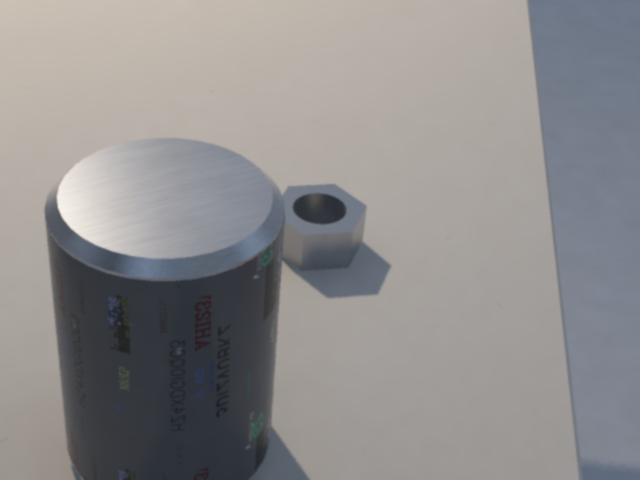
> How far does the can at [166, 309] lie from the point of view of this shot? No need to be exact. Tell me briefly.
Around 313 millimeters.
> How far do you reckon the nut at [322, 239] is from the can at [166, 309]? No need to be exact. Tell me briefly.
Roughly 171 millimeters in a straight line.
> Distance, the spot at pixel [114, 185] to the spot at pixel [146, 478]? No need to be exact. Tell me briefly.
Roughly 99 millimeters in a straight line.
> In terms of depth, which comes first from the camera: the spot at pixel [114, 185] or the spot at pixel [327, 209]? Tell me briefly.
It looks like the spot at pixel [114, 185] is nearer.
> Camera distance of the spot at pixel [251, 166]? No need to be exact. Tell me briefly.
Maybe 349 millimeters.
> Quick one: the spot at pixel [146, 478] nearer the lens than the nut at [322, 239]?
Yes
